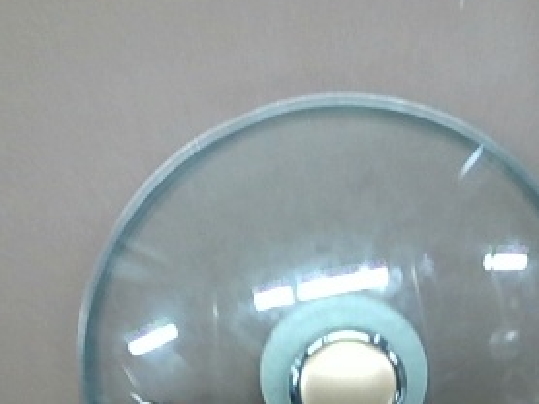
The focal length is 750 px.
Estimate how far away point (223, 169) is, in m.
0.343
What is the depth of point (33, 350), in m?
0.346
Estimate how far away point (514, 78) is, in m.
0.342
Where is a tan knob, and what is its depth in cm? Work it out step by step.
Location: (346, 387)
Opposite edges: (299, 388), (398, 388)
Apparent size = 398 - 299 = 99 px
Actual size ≈ 4.1 cm
Distance from the camera = focal length * actual size / apparent size = 750 * 4.1 / 99 = 31.1 cm
